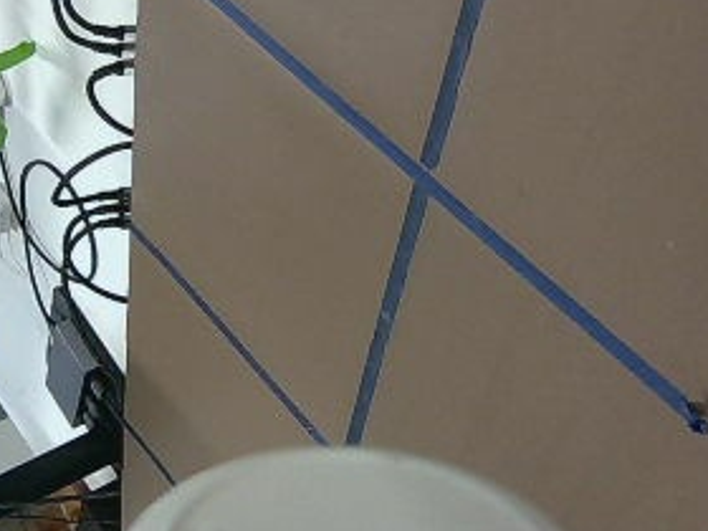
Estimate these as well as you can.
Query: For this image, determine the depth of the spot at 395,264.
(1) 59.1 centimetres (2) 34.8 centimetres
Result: 1
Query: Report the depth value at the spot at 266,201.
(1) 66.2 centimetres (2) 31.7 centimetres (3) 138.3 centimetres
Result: 1
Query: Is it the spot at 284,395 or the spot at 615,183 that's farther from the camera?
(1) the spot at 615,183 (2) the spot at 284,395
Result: 2
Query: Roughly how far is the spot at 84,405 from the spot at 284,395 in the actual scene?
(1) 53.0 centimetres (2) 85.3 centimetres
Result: 1
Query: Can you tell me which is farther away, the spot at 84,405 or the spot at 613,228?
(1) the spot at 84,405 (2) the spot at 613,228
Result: 1
